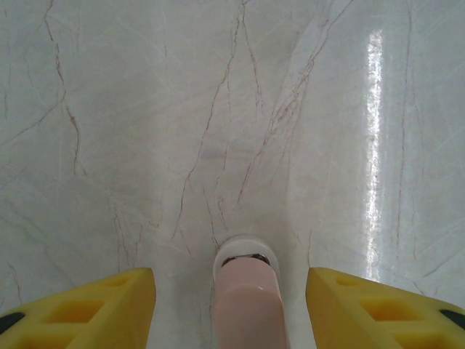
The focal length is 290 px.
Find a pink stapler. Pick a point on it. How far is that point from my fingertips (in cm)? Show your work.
Where the fingertips would meet: at (230, 283), depth ≈ 9.3 cm
Pink stapler: at (247, 306), depth ≈ 7.4 cm
Forward = object depth - fingertip depth = 7.4 - 9.3 = -1.9 cm
Right of the fingertips ≈ 0.4 cm
Down from the fingertips ≈ -0.1 cm
Straight-line distance = sqrt(forward^2 + right^2 + down^2) = sqrt((-1.9)^2 + 0.4^2 + (-0.1)^2) = 1.9 cm
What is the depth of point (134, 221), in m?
0.127
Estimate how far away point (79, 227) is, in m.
0.128
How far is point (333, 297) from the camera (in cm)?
7.2
